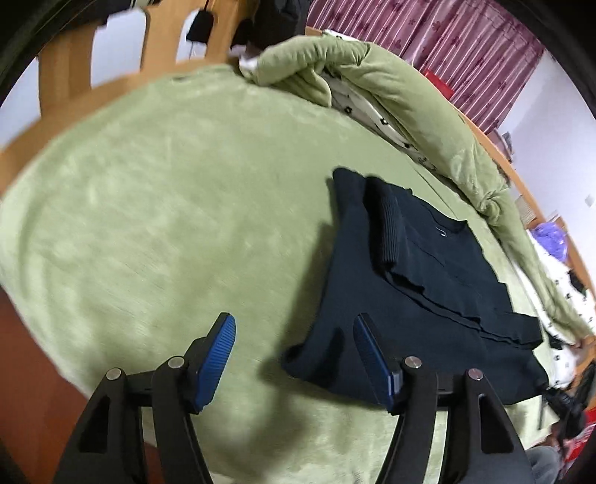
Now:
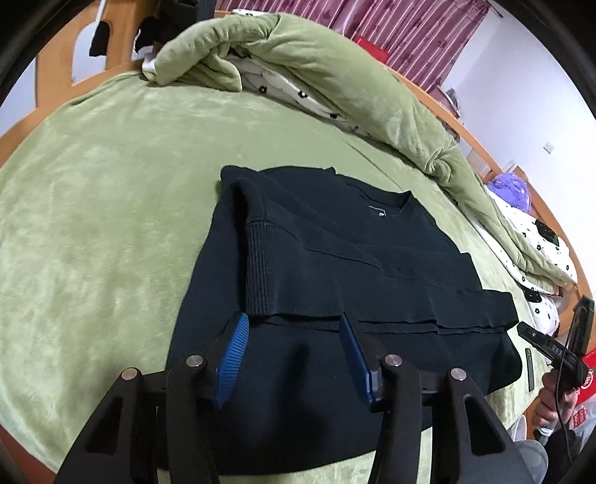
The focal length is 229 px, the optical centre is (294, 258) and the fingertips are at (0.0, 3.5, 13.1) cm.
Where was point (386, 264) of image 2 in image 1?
[449, 271]
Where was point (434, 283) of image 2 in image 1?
[480, 294]
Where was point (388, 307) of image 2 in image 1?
[451, 299]
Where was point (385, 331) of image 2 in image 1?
[445, 315]
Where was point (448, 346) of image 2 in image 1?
[486, 345]
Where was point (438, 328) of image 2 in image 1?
[480, 329]
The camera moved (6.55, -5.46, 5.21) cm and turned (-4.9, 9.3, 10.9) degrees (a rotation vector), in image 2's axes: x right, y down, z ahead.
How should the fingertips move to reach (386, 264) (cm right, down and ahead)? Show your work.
In image 1: (449, 271)
Lens distortion: too large to triangulate
Estimated depth: about 26.1 cm
Right of the camera: about 11.1 cm
Down from the camera: about 0.8 cm
Offset = (right, down, depth) - fingertips = (11.1, 0.8, 26.1) - (0.0, 3.5, 13.1) = (11.1, -2.7, 13.0) cm
If I closed now, would that point be between the fingertips? no
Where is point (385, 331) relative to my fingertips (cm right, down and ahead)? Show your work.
In image 1: (445, 315)
Lens distortion: large, but it has little effect on this depth
Corrected for the turn = (445, 315) rotated by (4.9, -9.3, -10.9) degrees = (400, 267)
Disparity in y = 267 - 331 = -64 px
Pixels from centre = 267 - 258 = 9 px
Depth = (focal length * move down - pixels from centre * move ahead) / disparity = (229 * (-5.46) - 9 * 5.21) / (-64) = (-1250.34 - 46.89) / (-64) = -1297.23 / (-64) = 20.3 cm
Right of the camera: about 8.9 cm
Down from the camera: about 7.1 cm
Offset = (right, down, depth) - fingertips = (8.9, 7.1, 20.3) - (0.0, 3.5, 13.1) = (8.9, 3.6, 7.2) cm
If I closed now, would that point be between the fingertips? no
